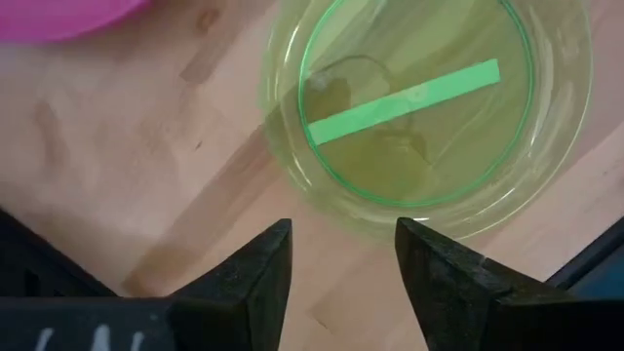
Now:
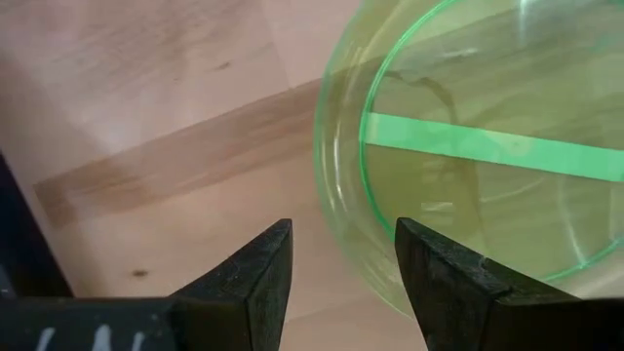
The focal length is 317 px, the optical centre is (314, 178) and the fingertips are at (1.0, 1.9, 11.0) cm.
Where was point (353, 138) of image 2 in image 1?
[305, 147]
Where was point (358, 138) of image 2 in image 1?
[309, 145]
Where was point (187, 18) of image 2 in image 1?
[159, 127]
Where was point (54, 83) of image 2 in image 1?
[101, 212]
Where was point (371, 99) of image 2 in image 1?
[304, 114]
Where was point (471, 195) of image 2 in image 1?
[410, 141]
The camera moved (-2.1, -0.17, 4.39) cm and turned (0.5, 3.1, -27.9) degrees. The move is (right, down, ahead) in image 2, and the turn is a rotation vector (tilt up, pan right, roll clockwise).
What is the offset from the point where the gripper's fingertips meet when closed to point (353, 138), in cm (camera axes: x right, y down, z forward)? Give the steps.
Same point in image 1: (305, 147)
Lens distortion: small
Corrected for the turn = (305, 147) rotated by (-0.5, -3.1, 27.9) degrees = (303, 145)
Parallax in x = 303 - 353 = -50 px
Pixels from centre = 303 - 314 = -11 px
Depth = (focal length × move right - pixels from centre × move ahead) / parallax = (317 × (-2.1) - (-11) × 4.39) / (-50) = (-665.7 - (-48.29)) / (-50) = -617.41 / (-50) = 12.3 cm
Right of the camera = (x - centre x) × depth / focal length = (353 - 314) × 12.3 / 317 = 1.5 cm
Down from the camera = (y - centre y) × depth / focal length = (138 - 178) × 12.3 / 317 = -1.6 cm
From the fingertips = (right, down, depth) - fingertips = (1.5, -1.6, 12.3) - (1.0, 1.9, 11.0) = (0.5, -3.5, 1.3) cm
Between the fingers? no
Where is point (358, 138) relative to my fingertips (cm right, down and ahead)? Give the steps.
Same point in image 1: (309, 145)
Lens distortion: small
Corrected for the turn = (309, 145) rotated by (-0.5, -3.1, 27.9) degrees = (308, 145)
Parallax in x = 308 - 358 = -50 px
Pixels from centre = 308 - 314 = -6 px
Depth = (focal length × move right - pixels from centre × move ahead) / parallax = (317 × (-2.1) - (-6) × 4.39) / (-50) = (-665.7 - (-26.34)) / (-50) = -639.36 / (-50) = 12.8 cm
Right of the camera = (x - centre x) × depth / focal length = (358 - 314) × 12.8 / 317 = 1.8 cm
Down from the camera = (y - centre y) × depth / focal length = (138 - 178) × 12.8 / 317 = -1.6 cm
From the fingertips = (right, down, depth) - fingertips = (1.8, -1.6, 12.8) - (1.0, 1.9, 11.0) = (0.8, -3.5, 1.8) cm
Between the fingers? no
